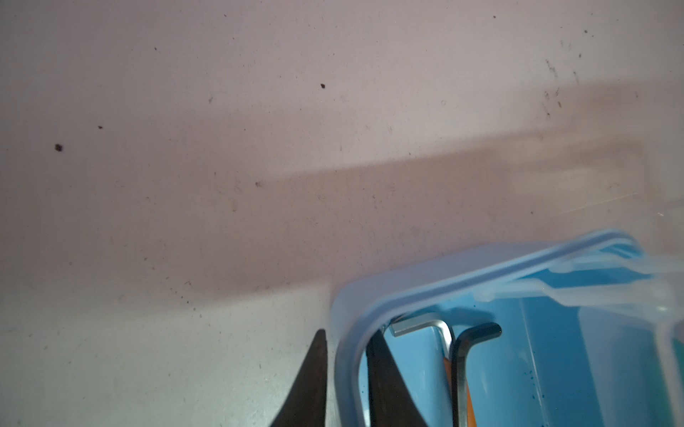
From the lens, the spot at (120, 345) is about 12.5 centimetres away.
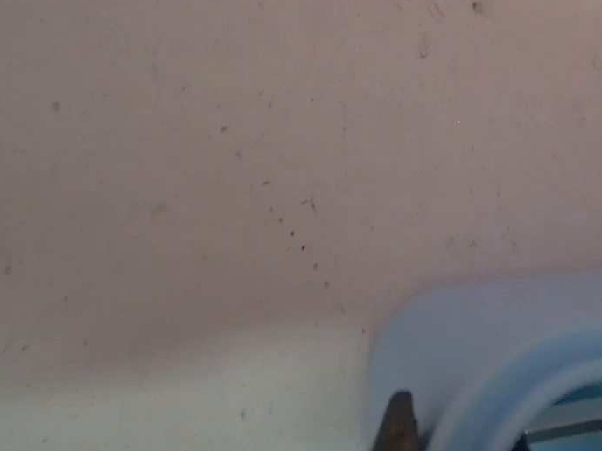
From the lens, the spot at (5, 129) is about 13.6 centimetres away.
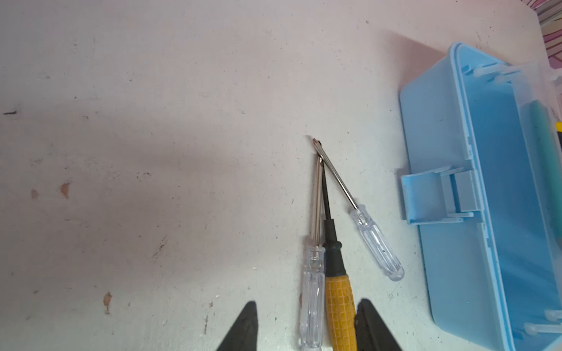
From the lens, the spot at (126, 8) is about 18.3 centimetres away.
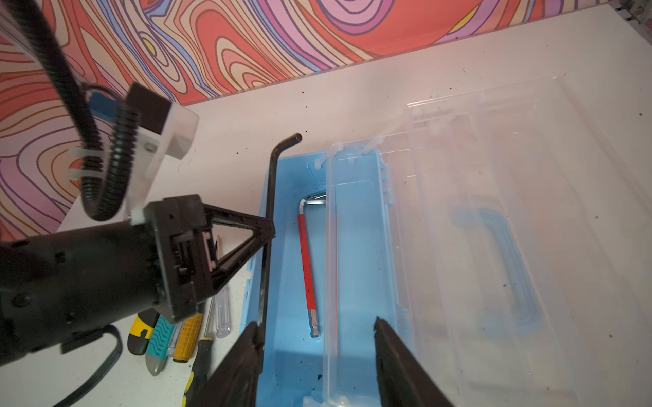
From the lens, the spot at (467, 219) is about 28.3 centimetres away.
